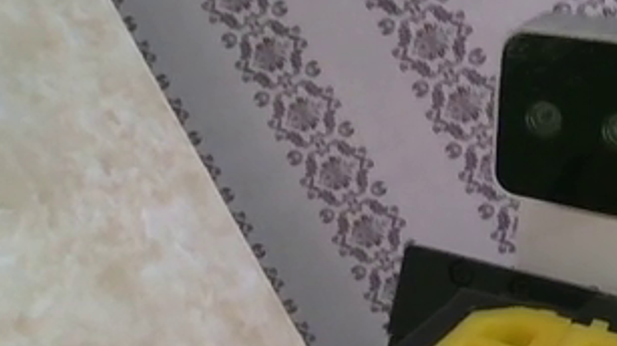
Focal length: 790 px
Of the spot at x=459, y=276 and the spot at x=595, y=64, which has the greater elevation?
spot at x=595, y=64
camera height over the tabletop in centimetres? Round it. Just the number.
34
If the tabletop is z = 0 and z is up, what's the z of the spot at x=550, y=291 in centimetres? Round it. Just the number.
30
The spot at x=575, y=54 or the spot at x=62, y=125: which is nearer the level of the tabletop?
spot at x=62, y=125
